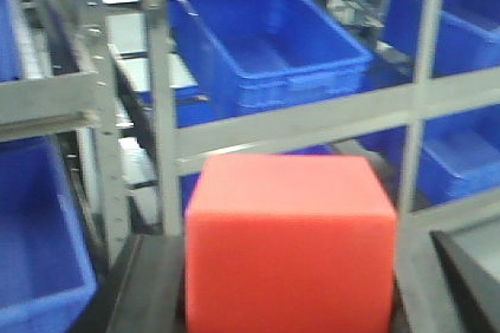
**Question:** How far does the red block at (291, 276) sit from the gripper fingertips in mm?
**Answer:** 16 millimetres.

